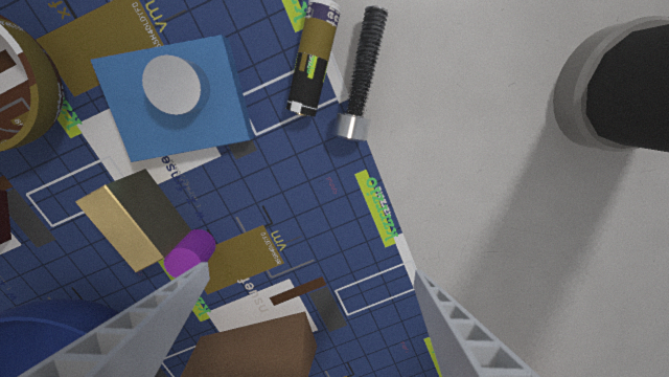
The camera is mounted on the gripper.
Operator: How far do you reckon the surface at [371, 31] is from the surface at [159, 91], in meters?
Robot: approximately 0.135 metres
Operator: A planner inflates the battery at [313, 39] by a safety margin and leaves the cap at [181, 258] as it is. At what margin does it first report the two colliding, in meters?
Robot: approximately 0.120 metres
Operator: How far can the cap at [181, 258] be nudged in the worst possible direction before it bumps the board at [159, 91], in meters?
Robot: approximately 0.063 metres
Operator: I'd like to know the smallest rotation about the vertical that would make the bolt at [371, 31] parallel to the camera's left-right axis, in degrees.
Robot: approximately 78 deg
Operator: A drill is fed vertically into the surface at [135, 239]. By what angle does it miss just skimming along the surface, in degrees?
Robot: approximately 90 deg
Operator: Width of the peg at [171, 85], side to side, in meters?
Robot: approximately 0.034 metres
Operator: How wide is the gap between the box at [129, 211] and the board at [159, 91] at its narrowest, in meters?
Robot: approximately 0.008 metres
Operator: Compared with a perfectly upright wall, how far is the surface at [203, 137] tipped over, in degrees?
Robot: approximately 90 deg
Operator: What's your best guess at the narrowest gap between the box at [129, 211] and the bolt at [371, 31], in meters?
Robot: approximately 0.138 metres
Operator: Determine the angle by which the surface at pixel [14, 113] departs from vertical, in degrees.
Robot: approximately 90 deg
